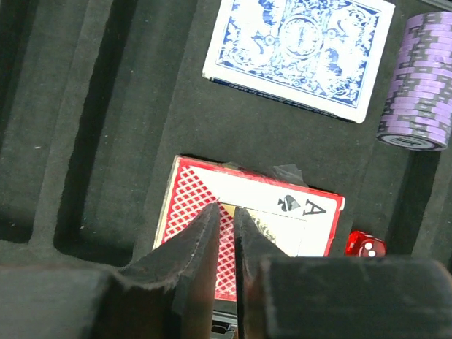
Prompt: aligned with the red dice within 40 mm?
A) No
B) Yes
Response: A

